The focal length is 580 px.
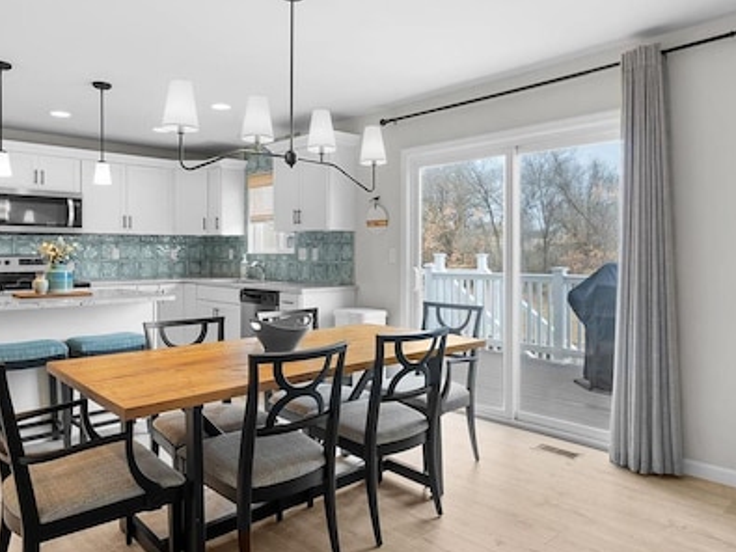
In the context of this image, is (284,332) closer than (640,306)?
Yes

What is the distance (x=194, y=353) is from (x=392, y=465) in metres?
1.19

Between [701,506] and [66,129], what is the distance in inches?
238

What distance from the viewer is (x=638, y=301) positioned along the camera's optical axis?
3.23 metres

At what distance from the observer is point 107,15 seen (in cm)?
293

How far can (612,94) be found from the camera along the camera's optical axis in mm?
3466

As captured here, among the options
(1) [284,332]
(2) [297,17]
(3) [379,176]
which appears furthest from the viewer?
(3) [379,176]

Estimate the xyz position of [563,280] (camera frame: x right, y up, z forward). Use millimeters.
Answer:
(1309, -25, 3894)

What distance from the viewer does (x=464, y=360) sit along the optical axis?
135 inches

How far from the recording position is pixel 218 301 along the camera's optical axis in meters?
6.03

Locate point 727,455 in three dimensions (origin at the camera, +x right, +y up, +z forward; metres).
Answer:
(1.91, -0.95, 3.14)

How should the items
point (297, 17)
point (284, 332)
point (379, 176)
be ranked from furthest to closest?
point (379, 176)
point (297, 17)
point (284, 332)

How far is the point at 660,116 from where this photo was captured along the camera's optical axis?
10.3 feet

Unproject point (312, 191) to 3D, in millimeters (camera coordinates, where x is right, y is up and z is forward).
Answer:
(-497, 762, 5128)

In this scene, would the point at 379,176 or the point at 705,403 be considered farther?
the point at 379,176

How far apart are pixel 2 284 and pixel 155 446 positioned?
372cm

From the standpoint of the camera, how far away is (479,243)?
429cm

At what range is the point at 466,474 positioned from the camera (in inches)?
129

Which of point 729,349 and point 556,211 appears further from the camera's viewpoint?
point 556,211

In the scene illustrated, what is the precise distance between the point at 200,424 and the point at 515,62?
295 centimetres

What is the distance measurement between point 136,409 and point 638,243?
269 cm

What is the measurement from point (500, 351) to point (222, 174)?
3.73 metres

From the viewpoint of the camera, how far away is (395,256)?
482 cm
